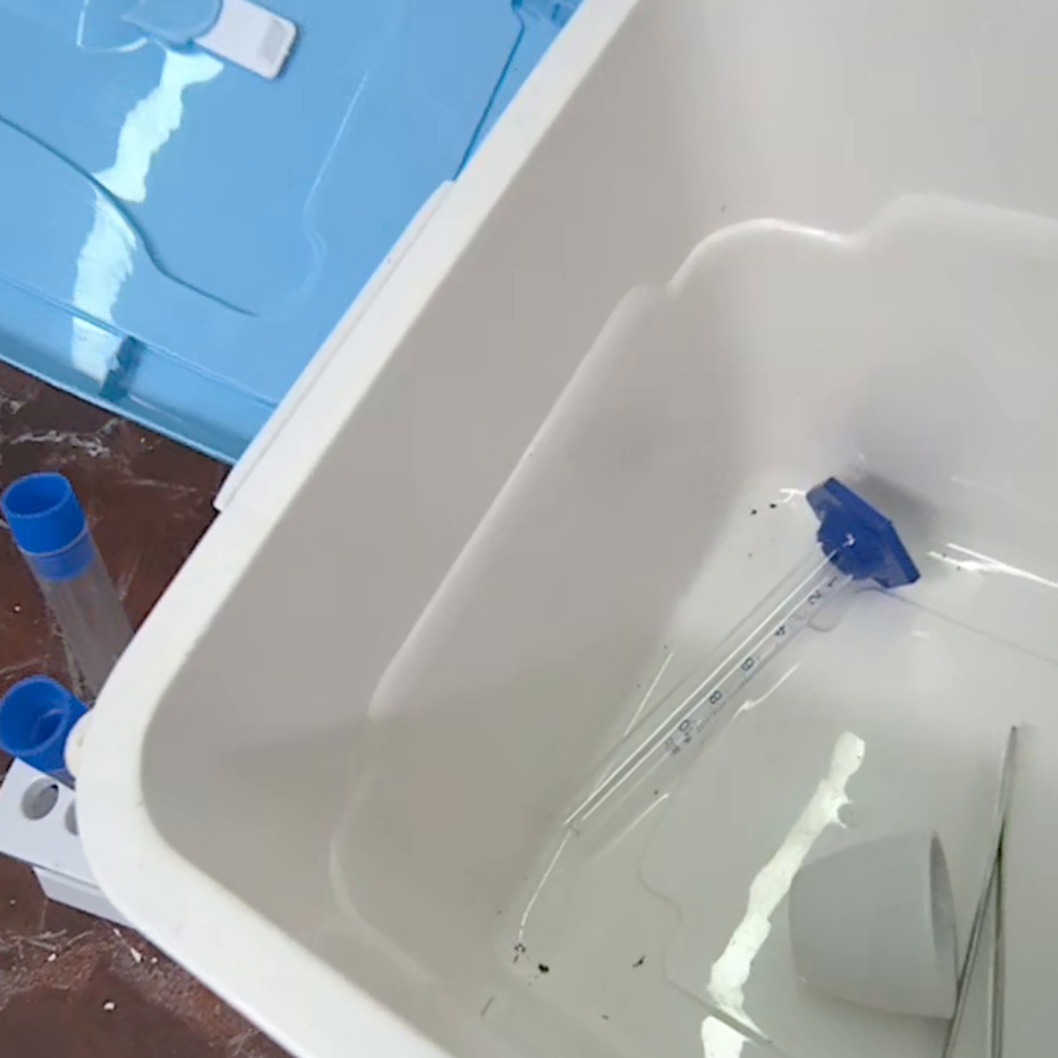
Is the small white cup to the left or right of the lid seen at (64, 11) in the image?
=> right
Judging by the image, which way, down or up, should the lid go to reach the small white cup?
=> down
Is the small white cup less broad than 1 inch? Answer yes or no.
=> no
